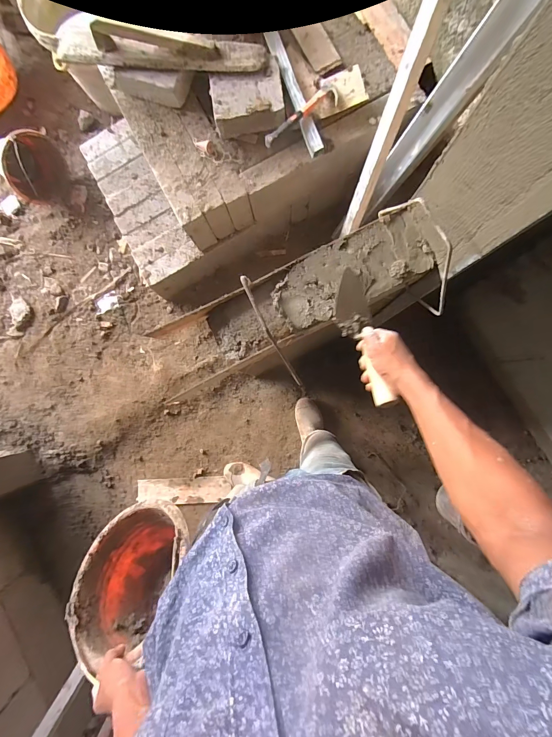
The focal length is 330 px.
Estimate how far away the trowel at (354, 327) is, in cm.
62.8
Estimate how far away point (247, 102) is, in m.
0.939
